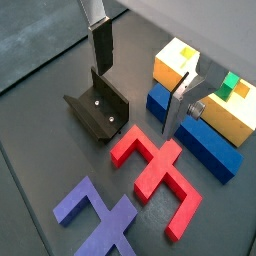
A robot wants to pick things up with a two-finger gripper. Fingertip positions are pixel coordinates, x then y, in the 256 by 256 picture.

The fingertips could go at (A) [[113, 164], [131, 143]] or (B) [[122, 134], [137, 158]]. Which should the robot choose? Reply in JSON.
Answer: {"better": "B", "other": "finger_hits_object"}

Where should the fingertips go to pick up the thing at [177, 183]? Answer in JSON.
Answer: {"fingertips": [[156, 145], [157, 202]]}

